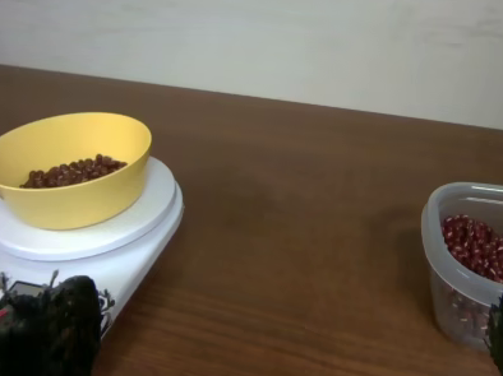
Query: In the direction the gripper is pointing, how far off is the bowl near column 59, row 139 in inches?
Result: 10.2 inches.
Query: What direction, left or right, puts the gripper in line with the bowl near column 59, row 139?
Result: Left.
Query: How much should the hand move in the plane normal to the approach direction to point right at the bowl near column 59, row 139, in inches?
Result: 8.4 inches left / 2.8 inches down.
